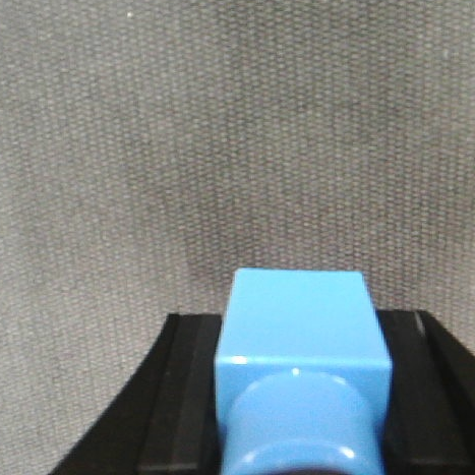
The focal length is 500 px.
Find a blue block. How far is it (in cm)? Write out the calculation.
Position in the image: (302, 374)
Opposite edges: (216, 371), (391, 371)
Size in pixels = 391 - 216 = 175 px
Physical size ≈ 2.7 cm
Distance = focal length · physical size / size in pixels = 500 · 2.7 / 175 = 7.7 cm
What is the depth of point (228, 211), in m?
0.152
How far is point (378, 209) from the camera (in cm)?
14.9
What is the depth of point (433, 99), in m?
0.141
